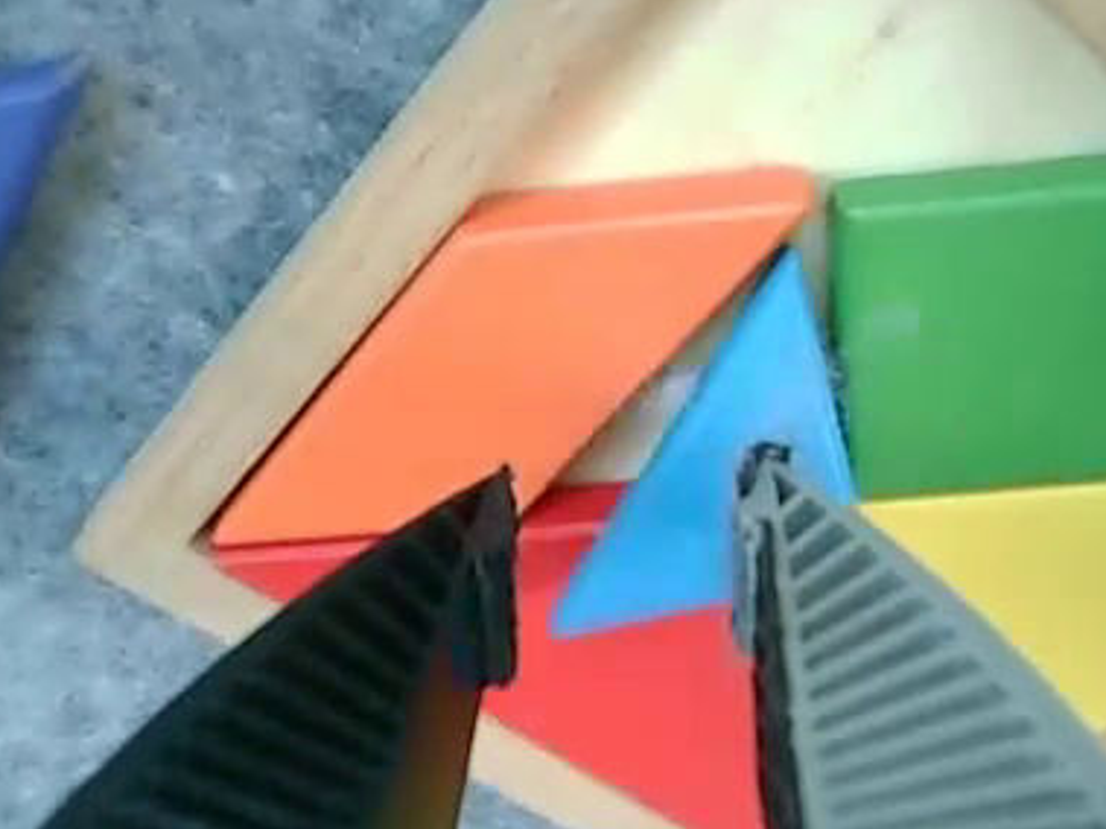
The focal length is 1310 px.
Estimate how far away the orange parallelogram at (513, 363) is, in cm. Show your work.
Physical size ≈ 2.5 cm
Opposite edges: (420, 271), (590, 439)
Size in pixels = √((590 − 420)² + (439 − 271)²) = 239 px
Distance from the camera = focal length × physical size ÷ size in pixels = 1310 × 2.5 ÷ 239 = 13.7 cm
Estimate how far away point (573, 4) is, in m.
0.116
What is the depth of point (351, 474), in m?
0.140
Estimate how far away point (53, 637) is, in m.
0.166
